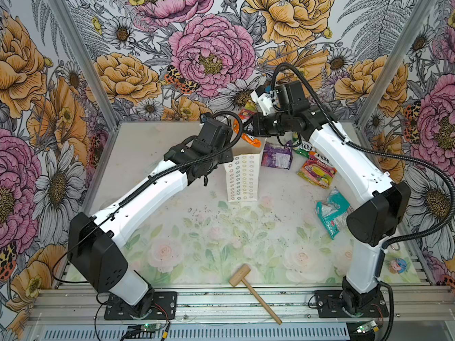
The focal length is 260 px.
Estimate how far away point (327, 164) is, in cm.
104.9
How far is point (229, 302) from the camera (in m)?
0.77
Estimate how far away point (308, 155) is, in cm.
109.1
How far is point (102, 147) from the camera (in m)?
1.19
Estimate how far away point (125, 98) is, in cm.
117.3
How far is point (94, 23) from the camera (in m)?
0.92
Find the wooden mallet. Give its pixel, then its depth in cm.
(240, 274), 79.3 cm
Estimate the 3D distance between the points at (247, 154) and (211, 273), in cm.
39.5
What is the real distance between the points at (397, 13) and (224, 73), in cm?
64.5
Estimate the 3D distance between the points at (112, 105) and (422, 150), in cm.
126.0
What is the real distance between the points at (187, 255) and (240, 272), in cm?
18.1
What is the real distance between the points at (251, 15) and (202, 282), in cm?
89.6
